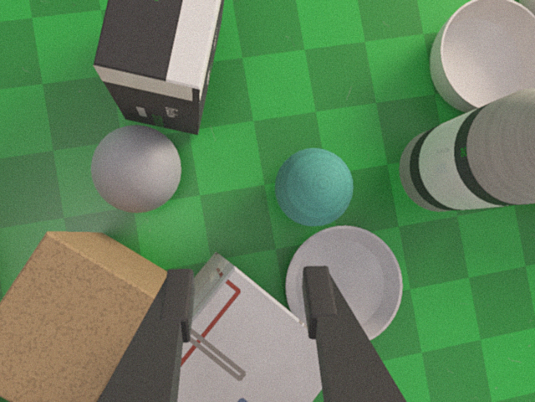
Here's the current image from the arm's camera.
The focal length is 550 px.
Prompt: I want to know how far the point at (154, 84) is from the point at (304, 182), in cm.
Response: approx. 9.0 cm

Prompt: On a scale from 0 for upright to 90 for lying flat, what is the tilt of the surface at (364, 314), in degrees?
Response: approx. 89 deg

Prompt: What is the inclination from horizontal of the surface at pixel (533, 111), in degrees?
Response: approx. 68 deg

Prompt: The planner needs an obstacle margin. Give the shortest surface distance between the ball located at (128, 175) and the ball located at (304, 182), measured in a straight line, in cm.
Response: approx. 4.8 cm

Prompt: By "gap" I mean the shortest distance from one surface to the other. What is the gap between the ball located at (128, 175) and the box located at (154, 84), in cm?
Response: approx. 0.5 cm

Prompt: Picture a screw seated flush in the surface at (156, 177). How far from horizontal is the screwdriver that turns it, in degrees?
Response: approx. 55 deg

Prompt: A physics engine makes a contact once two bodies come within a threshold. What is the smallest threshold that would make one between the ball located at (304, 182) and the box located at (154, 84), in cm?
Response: approx. 4.6 cm

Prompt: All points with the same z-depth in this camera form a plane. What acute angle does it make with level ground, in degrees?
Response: approx. 8 deg

